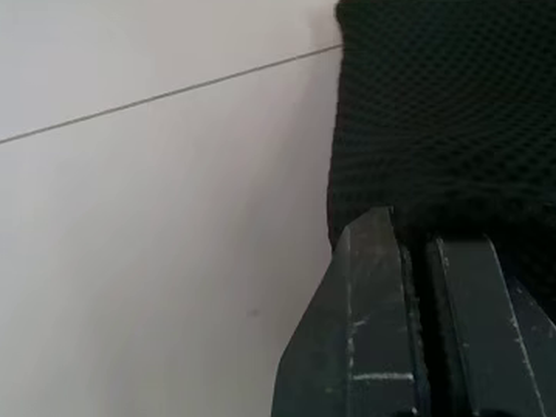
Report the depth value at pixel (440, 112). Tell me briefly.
About 0.134 m from the camera.
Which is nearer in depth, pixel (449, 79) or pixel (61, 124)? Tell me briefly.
The closer one is pixel (449, 79).
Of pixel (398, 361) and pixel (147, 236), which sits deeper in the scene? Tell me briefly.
Pixel (147, 236) is more distant.
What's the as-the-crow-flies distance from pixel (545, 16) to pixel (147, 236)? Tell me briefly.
~0.124 m
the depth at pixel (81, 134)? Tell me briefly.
It's 0.183 m away.
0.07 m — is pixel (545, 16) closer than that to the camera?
No.
